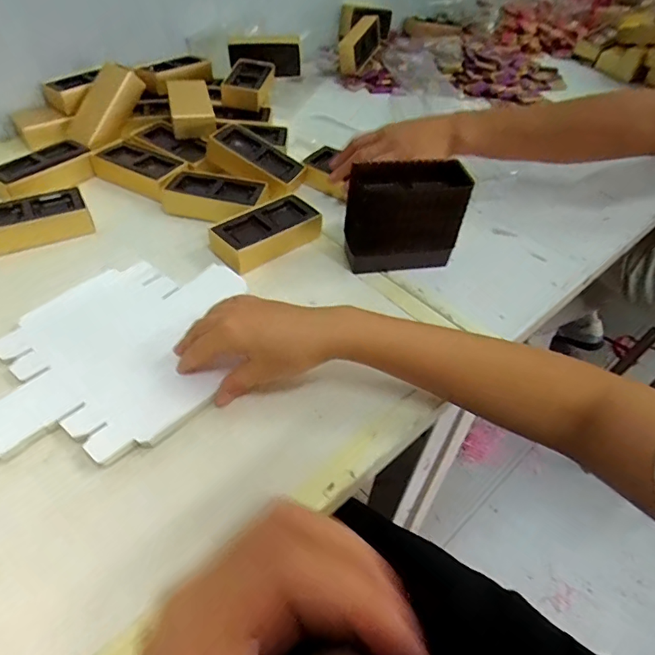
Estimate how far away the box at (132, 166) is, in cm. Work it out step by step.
Edges: (91, 160), (186, 165)
Actual span ≈ 12.0 cm
Apparent span = √((186 − 91)² + (165 − 160)²) = 95 px
Focal length ≈ 480 px
Depth = focal length × actual span ÷ apparent span = 480 × 12.0 ÷ 95 = 60.6 cm
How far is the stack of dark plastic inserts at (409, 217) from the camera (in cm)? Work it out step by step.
Edges: (345, 211), (466, 211)
Actual span ≈ 12.6 cm
Apparent span = 466 − 345 = 121 px
Depth = focal length × actual span ÷ apparent span = 480 × 12.6 ÷ 121 = 50.0 cm
